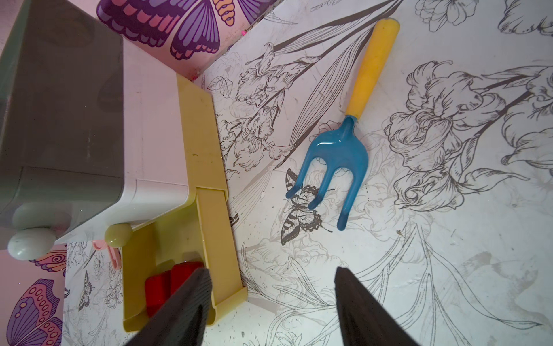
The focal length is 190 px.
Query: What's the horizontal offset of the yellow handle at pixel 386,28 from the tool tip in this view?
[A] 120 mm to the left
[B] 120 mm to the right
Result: B
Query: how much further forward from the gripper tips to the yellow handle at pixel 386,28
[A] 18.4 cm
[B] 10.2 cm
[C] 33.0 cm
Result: A
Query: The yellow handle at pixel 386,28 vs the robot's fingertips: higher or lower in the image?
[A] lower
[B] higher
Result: B
